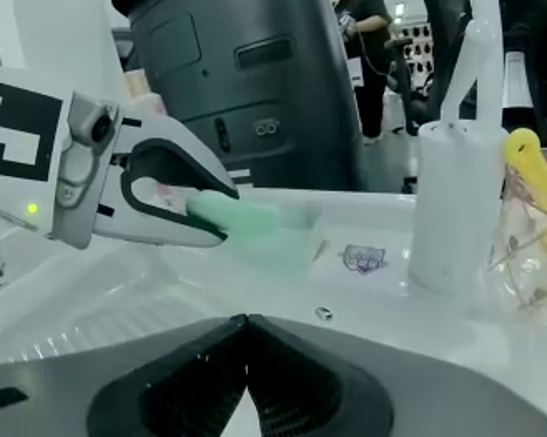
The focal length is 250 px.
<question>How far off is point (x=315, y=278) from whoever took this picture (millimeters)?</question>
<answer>I'd estimate 219 mm.</answer>
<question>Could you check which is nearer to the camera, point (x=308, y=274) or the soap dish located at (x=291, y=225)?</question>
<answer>Point (x=308, y=274) is closer to the camera.</answer>
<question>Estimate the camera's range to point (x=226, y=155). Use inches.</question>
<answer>I'd say 24.1 in.</answer>
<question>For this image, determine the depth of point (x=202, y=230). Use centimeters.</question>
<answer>It's 18.7 cm away.</answer>
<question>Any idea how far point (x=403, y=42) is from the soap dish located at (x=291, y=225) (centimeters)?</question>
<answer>About 91.9 cm, straight-line.</answer>
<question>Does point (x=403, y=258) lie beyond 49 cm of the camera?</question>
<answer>no</answer>
